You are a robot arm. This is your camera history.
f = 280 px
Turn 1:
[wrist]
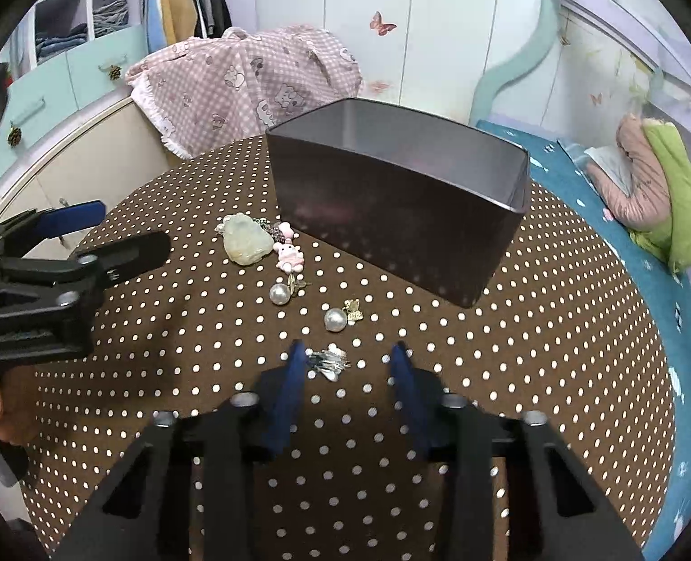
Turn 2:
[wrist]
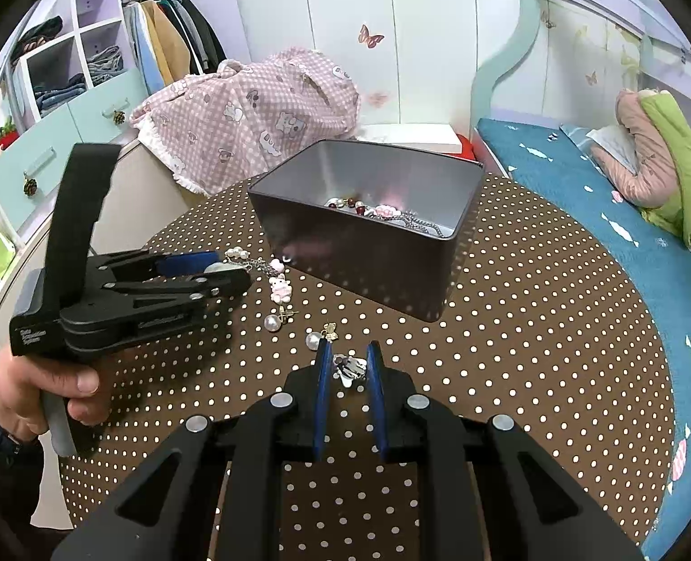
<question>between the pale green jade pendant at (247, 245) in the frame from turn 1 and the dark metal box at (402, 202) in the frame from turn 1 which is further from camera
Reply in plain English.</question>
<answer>The pale green jade pendant is the more distant one.</answer>
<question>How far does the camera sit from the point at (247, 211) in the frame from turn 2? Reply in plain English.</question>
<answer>About 288 millimetres.</answer>
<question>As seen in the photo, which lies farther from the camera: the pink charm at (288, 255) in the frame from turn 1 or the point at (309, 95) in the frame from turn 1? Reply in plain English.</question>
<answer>The point at (309, 95) in the frame from turn 1, by depth.</answer>
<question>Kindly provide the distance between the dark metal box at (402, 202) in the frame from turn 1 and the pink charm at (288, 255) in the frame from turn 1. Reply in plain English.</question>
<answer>~75 millimetres</answer>
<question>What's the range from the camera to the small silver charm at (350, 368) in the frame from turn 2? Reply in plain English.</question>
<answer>It's 149 millimetres away.</answer>
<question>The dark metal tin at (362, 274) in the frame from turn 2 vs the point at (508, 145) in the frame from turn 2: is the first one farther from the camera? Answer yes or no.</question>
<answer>no</answer>
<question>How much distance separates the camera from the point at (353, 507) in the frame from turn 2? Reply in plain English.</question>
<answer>Its depth is about 103 millimetres.</answer>
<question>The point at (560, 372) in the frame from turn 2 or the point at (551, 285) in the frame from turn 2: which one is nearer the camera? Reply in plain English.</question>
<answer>Looks like the point at (560, 372) in the frame from turn 2.</answer>
